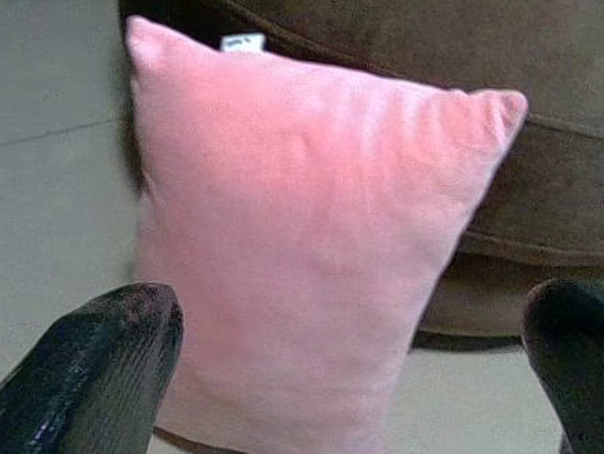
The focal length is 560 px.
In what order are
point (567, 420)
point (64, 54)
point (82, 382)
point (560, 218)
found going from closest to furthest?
point (82, 382), point (567, 420), point (560, 218), point (64, 54)

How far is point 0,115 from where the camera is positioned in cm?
86.2

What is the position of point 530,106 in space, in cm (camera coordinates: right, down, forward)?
(16.8, -8.8, 41.1)

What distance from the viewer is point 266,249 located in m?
0.37

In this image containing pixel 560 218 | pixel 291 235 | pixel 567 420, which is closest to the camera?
pixel 567 420

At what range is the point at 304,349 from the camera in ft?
1.29

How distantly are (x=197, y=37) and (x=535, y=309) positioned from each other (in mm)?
451

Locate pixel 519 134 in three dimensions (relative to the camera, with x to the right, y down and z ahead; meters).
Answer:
(0.165, -0.070, 0.422)

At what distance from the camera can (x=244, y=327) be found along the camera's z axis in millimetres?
394

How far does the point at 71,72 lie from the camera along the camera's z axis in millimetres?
956

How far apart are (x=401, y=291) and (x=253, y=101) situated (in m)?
0.16

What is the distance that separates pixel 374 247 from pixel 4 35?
3.032 ft

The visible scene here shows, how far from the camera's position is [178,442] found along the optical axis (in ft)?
1.77

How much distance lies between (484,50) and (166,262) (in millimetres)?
281

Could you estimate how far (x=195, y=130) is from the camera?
1.236 ft

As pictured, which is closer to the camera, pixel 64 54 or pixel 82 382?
pixel 82 382

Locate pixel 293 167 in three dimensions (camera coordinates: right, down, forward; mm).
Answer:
(-5, -38, 361)

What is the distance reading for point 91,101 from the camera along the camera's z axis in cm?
91.1

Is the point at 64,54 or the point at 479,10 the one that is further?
the point at 64,54

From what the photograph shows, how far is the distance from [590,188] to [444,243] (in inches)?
6.52

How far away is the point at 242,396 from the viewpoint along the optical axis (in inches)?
16.97

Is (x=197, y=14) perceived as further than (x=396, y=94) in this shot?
Yes

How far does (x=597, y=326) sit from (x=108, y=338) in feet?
0.23
